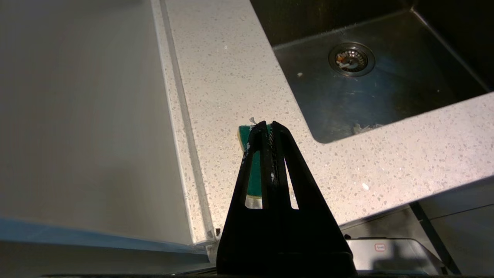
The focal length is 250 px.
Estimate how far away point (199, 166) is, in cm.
32.6
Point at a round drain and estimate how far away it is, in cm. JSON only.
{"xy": [352, 60], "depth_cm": 65.5}
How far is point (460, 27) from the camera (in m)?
0.588
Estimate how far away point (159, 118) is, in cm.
29.4
